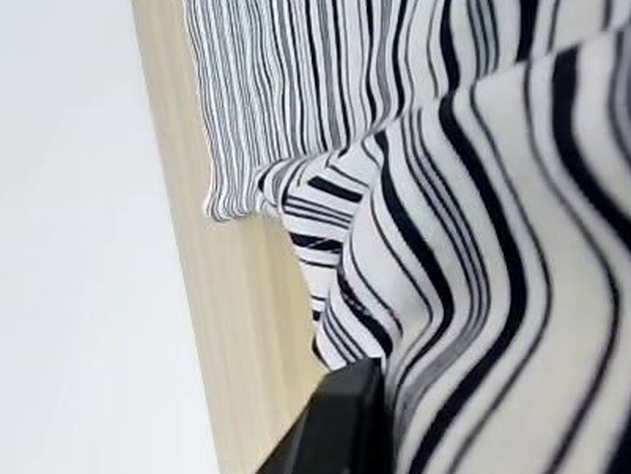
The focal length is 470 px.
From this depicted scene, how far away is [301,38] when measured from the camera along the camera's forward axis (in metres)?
0.18

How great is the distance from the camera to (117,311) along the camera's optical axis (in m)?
0.55

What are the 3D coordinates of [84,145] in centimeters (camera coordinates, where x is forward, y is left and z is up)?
(55.5, 23.3, 8.9)

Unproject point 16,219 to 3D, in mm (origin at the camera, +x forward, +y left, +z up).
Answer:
(549, 301, 13)

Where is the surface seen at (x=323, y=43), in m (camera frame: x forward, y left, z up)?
(0.166, -0.004, 0.061)

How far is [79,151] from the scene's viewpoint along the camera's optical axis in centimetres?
55.6

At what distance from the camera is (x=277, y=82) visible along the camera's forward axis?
0.20m

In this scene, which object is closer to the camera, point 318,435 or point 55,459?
point 318,435

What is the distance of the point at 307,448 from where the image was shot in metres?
0.07

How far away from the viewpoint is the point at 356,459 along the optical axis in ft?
0.20

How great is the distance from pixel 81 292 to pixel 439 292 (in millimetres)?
540

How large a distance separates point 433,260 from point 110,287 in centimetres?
52.9

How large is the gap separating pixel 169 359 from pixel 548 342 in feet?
1.72

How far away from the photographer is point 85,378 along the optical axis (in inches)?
21.44

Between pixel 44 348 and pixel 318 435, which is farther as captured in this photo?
pixel 44 348

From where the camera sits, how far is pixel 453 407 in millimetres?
64

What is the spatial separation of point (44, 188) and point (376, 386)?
55.7 centimetres

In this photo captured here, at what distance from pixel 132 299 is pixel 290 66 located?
42.8 cm

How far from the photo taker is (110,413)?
545 mm

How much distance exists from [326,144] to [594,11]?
88mm
